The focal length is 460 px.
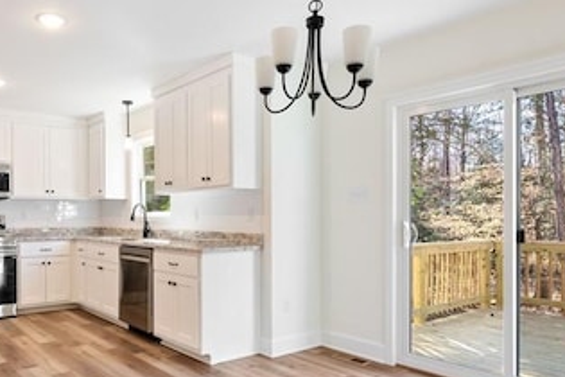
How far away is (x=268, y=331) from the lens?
3811 mm

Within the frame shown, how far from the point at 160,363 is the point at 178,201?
196 centimetres

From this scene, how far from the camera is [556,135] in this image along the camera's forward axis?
130 inches

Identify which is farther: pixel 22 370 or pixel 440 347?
pixel 440 347

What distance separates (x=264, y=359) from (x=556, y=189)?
2285 millimetres

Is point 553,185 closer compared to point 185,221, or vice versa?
point 553,185

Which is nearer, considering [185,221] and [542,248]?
[542,248]

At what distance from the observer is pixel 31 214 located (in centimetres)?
542

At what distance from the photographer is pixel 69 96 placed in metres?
4.66

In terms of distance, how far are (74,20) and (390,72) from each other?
2.39m

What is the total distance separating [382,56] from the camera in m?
3.96

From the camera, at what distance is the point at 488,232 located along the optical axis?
3495 mm

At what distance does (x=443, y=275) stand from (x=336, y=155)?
129 centimetres

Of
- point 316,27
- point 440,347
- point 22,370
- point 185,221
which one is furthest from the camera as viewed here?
point 185,221

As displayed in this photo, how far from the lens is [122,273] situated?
4381 mm

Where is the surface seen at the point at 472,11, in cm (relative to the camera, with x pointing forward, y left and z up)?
(341, -116, 112)

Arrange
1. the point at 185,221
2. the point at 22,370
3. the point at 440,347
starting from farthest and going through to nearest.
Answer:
the point at 185,221 → the point at 440,347 → the point at 22,370

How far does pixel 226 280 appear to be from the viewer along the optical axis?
368cm

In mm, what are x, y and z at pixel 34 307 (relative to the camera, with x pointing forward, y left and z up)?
(4887, 2922, -1408)

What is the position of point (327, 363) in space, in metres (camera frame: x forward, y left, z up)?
(3.66, -0.32, -1.38)

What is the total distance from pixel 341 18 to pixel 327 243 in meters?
1.85

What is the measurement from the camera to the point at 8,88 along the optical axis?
168 inches

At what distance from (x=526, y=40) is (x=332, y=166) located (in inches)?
61.9
